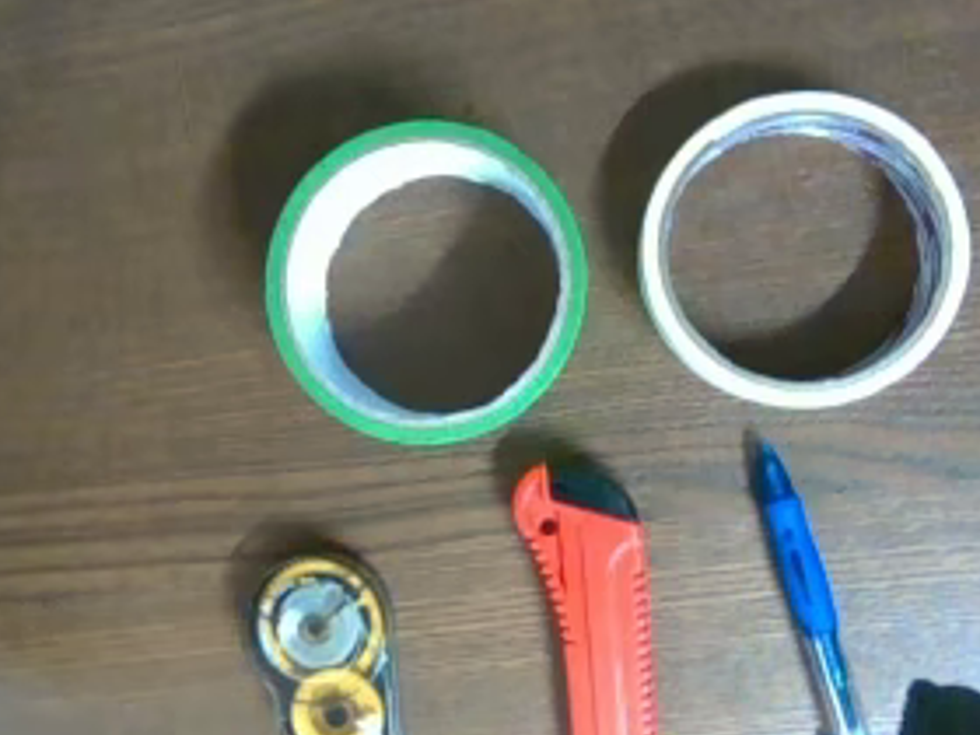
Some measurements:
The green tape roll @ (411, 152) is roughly 8.8 centimetres across.
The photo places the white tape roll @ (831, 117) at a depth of 32.7 centimetres.
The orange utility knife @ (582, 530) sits 33.8 centimetres from the camera.
